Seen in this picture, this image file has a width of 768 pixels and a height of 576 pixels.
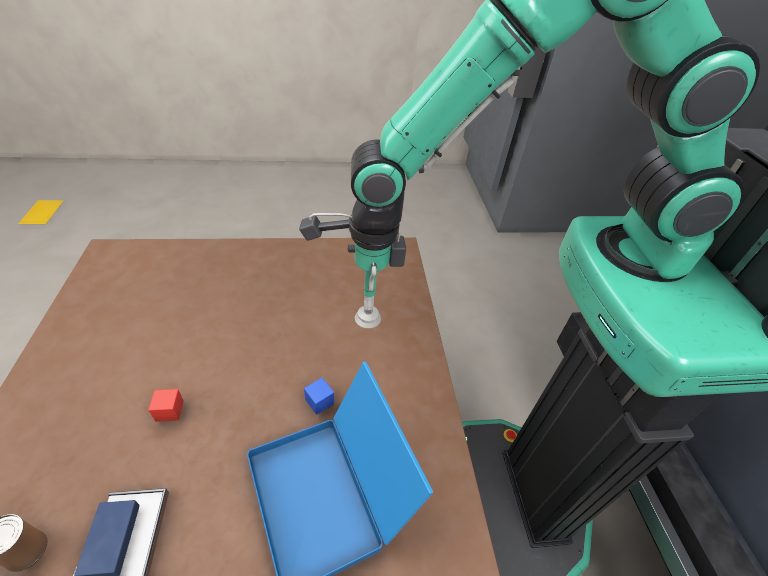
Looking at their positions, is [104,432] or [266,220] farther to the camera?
[266,220]

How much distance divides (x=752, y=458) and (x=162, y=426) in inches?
53.73

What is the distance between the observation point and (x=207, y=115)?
9.766ft

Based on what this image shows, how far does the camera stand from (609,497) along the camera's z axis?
1.037 metres

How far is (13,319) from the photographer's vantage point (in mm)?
2031

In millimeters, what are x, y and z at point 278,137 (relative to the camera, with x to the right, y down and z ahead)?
(-769, -1097, 3136)

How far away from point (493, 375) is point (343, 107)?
2126 millimetres

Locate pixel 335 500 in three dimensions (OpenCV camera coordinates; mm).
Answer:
(-92, 402, 813)

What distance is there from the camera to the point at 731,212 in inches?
21.50

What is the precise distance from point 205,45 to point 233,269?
84.60 inches

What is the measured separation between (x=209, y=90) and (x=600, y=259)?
296.5cm

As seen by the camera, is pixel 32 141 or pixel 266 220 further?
pixel 32 141

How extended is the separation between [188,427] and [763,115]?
3200 millimetres

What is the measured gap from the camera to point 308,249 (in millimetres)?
1339

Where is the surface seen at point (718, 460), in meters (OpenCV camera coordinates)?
(0.880, 0.454, 1.131)

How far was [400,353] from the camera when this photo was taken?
3.529 feet

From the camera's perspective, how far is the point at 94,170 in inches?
118.05

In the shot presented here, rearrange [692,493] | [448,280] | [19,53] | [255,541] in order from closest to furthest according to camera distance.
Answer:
1. [255,541]
2. [692,493]
3. [448,280]
4. [19,53]

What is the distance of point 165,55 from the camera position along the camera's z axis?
269.6cm

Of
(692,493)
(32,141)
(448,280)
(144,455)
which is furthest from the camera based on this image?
(32,141)

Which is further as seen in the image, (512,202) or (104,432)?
(512,202)

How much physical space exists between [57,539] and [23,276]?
204.7 centimetres

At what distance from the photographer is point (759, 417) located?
1.020 metres
